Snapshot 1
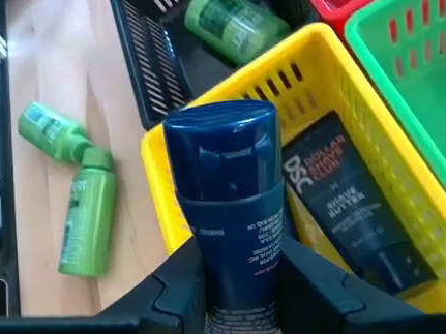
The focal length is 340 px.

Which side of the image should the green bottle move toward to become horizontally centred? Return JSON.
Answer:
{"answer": "right"}
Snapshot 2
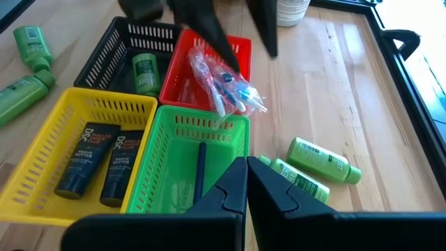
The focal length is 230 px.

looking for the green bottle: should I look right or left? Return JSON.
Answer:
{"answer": "right"}
